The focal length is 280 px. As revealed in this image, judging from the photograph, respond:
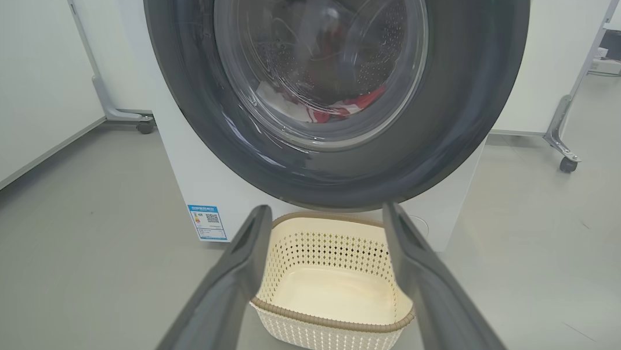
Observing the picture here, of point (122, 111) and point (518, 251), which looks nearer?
point (518, 251)

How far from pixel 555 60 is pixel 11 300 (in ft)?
5.256

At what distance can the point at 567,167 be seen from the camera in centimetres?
94.7

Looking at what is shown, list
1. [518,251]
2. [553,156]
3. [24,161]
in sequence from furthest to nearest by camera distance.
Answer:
[553,156] > [24,161] > [518,251]

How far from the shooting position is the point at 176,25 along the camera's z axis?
40.0 centimetres

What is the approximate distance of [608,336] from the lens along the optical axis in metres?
0.480

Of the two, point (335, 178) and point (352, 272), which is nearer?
point (335, 178)

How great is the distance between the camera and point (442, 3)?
0.343 meters

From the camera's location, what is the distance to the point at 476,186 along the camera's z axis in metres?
0.877

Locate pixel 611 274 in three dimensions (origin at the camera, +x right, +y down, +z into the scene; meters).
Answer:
(0.708, 0.234, 0.597)

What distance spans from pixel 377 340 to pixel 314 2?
0.494m

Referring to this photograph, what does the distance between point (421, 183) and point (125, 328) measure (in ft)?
1.911

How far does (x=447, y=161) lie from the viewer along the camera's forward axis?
0.392 m

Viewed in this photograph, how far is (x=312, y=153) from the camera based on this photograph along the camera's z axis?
1.519ft

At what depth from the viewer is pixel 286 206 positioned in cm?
57.6

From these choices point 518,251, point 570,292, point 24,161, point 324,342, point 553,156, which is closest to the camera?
point 324,342

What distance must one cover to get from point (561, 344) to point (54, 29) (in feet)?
5.169

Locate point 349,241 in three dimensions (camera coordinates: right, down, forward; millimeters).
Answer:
(80, 138, 578)

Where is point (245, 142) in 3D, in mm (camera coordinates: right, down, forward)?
(-106, -53, 469)

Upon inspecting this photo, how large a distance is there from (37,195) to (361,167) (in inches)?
38.65

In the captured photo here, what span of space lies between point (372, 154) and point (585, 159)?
1.141m

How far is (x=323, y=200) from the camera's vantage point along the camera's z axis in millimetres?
452

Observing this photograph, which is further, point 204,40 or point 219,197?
point 219,197
